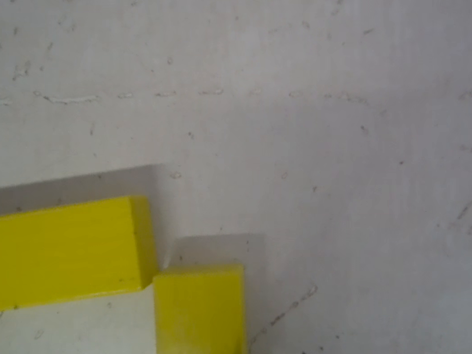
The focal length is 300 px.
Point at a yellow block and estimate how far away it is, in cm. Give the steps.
Pixel: (72, 252)
Endpoints: (6, 216), (20, 306)
Size in pixels = sqrt((20 - 6)^2 + (306 - 216)^2) = 91 px
Physical size: about 2.8 cm
Depth = focal length * physical size / size in pixels = 300 * 2.8 / 91 = 9.2 cm
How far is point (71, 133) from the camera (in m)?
0.11
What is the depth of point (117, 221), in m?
0.10
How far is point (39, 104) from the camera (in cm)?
11.1
